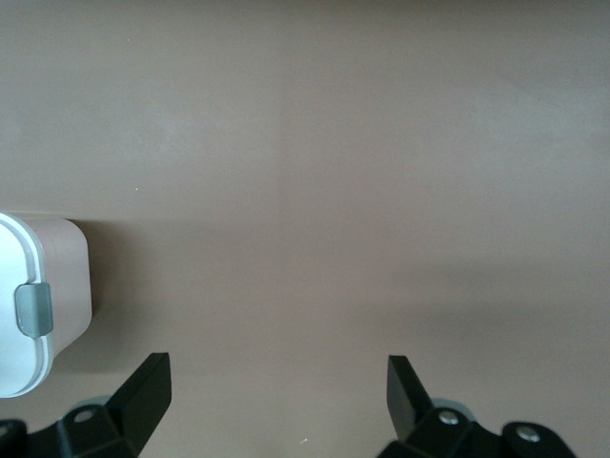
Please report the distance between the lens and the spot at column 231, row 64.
Somewhere near 21.3 inches.
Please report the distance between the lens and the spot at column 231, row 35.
Somewhere near 21.0 inches.
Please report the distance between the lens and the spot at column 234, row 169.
Somewhere near 22.1 inches.
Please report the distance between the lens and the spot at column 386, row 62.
Somewhere near 21.1 inches.
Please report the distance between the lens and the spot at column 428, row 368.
Somewhere near 23.6 inches.
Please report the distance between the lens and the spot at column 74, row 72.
Somewhere near 21.5 inches.
